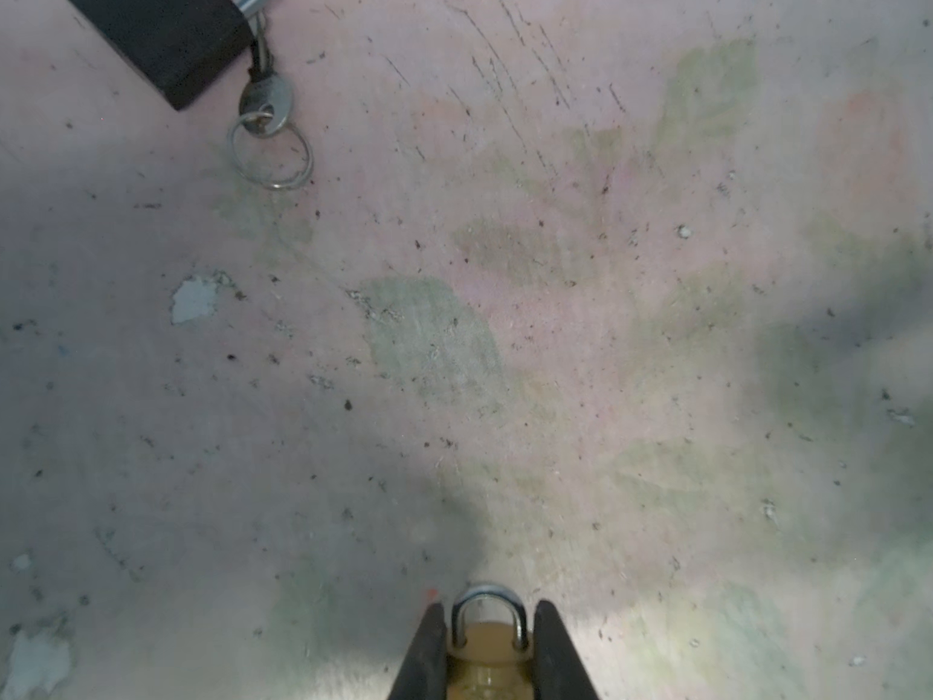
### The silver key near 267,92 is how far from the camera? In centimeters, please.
approx. 11.2cm

